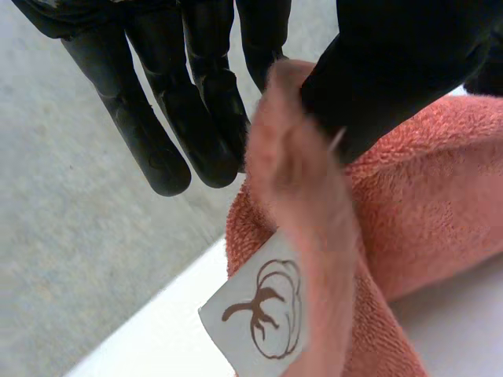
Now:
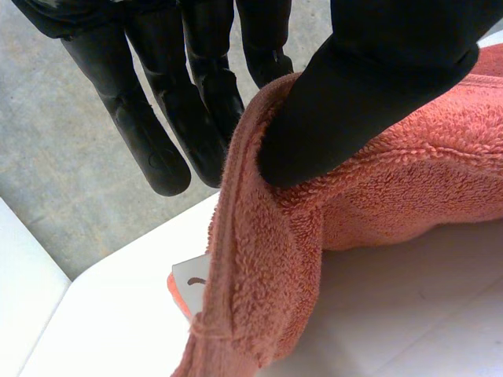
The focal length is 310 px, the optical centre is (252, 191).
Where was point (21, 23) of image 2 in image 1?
out of view
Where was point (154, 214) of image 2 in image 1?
[71, 351]
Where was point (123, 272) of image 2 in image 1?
out of view
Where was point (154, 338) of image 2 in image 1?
out of view
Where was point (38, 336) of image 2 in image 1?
out of view
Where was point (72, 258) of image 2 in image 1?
out of view
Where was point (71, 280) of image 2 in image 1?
out of view
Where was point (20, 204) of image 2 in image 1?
out of view
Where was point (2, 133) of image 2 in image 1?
out of view
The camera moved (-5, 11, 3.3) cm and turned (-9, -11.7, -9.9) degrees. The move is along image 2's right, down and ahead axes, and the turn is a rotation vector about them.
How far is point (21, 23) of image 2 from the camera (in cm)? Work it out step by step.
Match in image 1: out of view, so can't triangulate
Depth ~ 53.8 cm
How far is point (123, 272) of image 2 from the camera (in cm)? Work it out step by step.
Match in image 1: out of view, so can't triangulate
Depth ~ 53.6 cm
